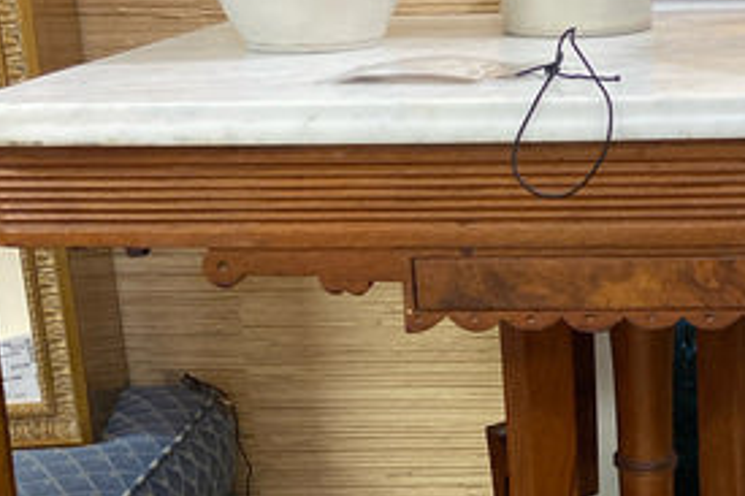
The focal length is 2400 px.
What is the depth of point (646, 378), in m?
1.487
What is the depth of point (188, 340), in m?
1.956
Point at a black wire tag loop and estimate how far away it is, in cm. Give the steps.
Position in the image: (532, 112)
Endpoints: (551, 201), (575, 28)
Span in the image = sqrt((575 - 551)^2 + (201 - 28)^2) = 175 px
Actual span: about 8.9 cm
Distance from the camera = focal length * actual span / span in the image = 2400 * 8.9 / 175 = 122.1 cm
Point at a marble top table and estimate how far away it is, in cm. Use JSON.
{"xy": [637, 269], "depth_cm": 123.9}
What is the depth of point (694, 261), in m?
1.233
